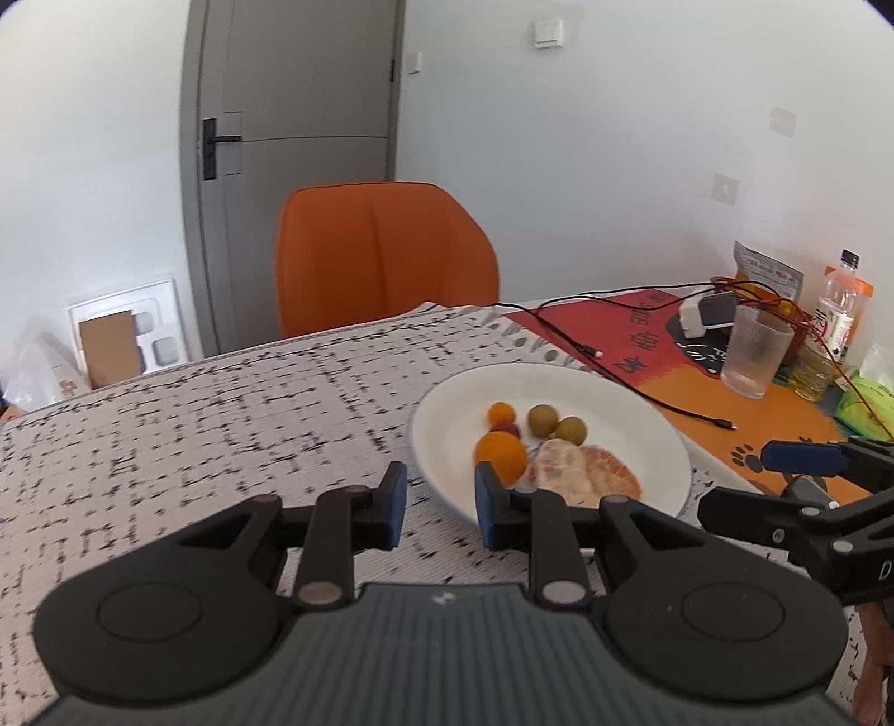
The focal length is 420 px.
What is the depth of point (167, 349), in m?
1.377
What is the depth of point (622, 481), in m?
0.262
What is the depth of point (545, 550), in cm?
7.4
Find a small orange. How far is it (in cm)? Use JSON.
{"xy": [498, 447], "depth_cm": 27.3}
